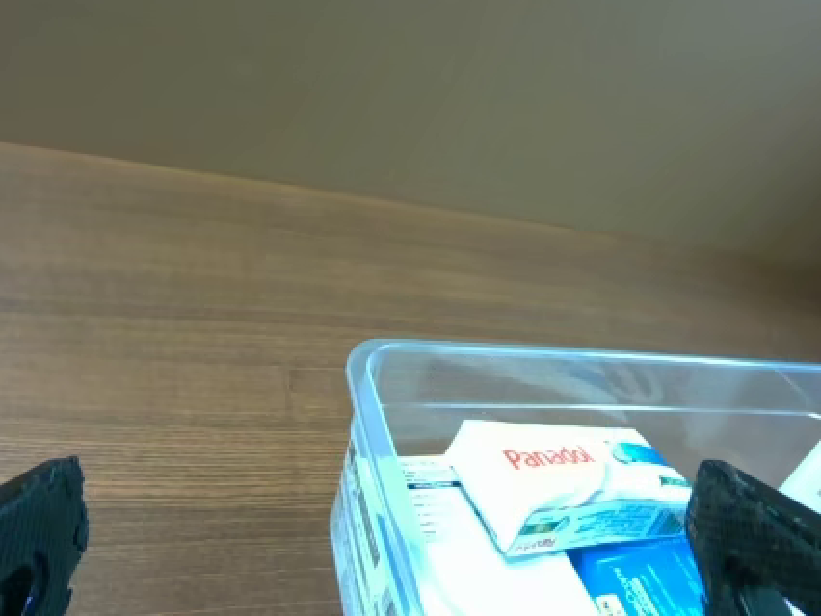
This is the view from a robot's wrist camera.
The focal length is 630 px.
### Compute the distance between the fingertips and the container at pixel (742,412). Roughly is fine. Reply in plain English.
Distance from the fingertips to the container at pixel (742,412): 13 in.

